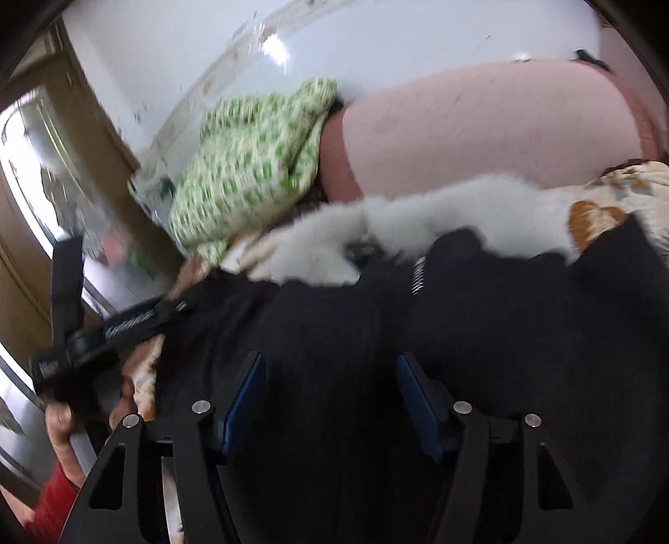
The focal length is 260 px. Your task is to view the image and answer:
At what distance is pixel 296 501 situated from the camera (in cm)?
7.9

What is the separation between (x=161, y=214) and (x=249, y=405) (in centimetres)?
104.6

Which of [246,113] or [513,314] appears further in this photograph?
[246,113]

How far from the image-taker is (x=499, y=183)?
168 millimetres

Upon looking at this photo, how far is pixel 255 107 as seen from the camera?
1.926 feet

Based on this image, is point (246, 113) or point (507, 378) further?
point (246, 113)

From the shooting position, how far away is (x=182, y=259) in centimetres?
101.6

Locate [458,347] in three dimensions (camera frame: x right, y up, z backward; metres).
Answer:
(0.057, -0.026, -0.102)

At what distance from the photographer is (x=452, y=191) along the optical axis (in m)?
0.20

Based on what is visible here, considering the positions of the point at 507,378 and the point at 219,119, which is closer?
the point at 507,378

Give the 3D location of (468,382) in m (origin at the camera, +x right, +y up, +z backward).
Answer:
(0.058, -0.039, -0.091)

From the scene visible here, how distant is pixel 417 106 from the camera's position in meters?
0.35

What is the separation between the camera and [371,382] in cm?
11.3

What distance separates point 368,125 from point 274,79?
1.409ft

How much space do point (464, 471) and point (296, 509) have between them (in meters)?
0.07

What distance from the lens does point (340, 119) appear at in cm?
45.5

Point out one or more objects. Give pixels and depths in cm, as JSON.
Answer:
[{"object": "black garment", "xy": [502, 318], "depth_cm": 9.8}, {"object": "fur collar", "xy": [439, 214], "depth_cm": 21.3}]

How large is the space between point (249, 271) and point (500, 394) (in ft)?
1.57
